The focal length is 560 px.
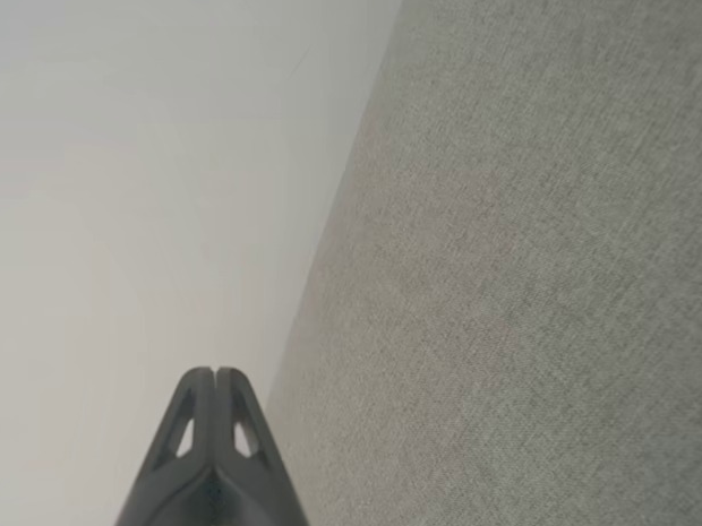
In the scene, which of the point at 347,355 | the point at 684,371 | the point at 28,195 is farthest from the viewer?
the point at 28,195

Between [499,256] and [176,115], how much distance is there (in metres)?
0.37

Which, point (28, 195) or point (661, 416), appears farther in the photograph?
point (28, 195)

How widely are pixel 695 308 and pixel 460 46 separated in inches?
6.28

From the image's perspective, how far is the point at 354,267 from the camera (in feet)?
1.10

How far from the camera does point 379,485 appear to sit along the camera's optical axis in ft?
0.86

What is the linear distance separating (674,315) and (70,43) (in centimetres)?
46.3

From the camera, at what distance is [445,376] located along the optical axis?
231 millimetres

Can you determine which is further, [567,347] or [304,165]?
[304,165]

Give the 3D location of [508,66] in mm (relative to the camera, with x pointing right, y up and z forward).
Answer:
(56, 72, 231)

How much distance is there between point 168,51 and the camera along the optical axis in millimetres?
475

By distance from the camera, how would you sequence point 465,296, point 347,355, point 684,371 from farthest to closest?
point 347,355 > point 465,296 > point 684,371

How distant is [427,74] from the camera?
293mm

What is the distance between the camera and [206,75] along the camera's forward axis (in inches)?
19.51

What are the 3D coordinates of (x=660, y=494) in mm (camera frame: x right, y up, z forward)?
(72, -56, 152)

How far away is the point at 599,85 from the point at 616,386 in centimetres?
8.8

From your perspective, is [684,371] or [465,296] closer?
[684,371]

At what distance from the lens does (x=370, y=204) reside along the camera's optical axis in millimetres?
328

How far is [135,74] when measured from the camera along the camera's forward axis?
1.540 feet

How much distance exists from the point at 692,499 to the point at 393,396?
0.13 metres

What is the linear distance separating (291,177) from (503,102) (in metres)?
0.35

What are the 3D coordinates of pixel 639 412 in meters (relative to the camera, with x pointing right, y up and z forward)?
(0.070, -0.038, 0.160)

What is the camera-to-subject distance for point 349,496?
0.942ft
